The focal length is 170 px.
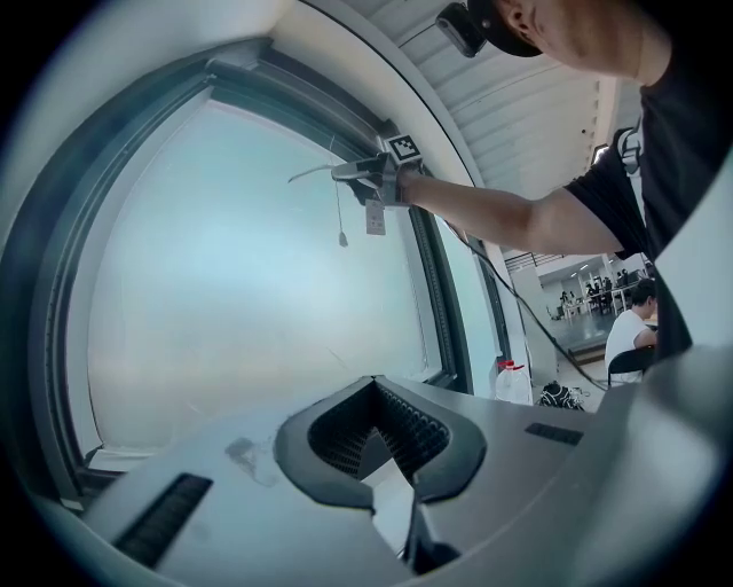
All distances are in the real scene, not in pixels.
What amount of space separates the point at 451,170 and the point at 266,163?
1675 millimetres

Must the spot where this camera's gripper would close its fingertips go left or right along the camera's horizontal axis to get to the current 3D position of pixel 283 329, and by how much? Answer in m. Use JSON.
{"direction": "left", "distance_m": 0.154}

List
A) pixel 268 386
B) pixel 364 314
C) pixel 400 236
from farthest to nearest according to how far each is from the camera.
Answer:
1. pixel 400 236
2. pixel 364 314
3. pixel 268 386

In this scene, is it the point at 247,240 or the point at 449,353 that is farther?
the point at 449,353

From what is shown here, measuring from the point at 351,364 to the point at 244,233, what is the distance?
324 millimetres

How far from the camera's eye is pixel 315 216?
1.254 ft

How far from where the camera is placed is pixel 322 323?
12.82 inches

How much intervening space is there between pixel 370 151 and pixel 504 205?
18.32 inches

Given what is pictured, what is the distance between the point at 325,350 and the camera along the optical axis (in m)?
0.315

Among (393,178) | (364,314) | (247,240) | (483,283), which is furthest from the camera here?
(483,283)

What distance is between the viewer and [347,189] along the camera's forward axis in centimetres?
49.9

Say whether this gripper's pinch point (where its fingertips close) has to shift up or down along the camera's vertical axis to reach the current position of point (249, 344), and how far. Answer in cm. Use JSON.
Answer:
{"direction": "down", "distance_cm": 2.4}

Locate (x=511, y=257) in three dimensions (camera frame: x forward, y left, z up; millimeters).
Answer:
(3351, -3287, 841)

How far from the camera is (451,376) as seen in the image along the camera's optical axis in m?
0.507

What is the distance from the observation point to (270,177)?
12.39 inches

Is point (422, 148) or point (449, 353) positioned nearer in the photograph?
point (449, 353)

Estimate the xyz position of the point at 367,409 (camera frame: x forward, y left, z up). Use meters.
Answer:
(0.096, 0.002, -0.073)

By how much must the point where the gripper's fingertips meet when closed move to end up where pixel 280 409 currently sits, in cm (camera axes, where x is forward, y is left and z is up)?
(11.5, 15.1, -13.1)

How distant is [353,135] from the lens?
430 mm

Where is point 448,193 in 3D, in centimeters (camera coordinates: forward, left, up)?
(30.5, -15.7, 20.3)

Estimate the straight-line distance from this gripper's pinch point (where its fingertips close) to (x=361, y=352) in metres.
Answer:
0.276

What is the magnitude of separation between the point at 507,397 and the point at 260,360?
5.307ft

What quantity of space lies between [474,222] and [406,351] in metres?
0.375

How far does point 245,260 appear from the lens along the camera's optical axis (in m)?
0.251

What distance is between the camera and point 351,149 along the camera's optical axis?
44.9 centimetres

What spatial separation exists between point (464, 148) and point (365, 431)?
1965 mm

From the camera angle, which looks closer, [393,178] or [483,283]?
[393,178]
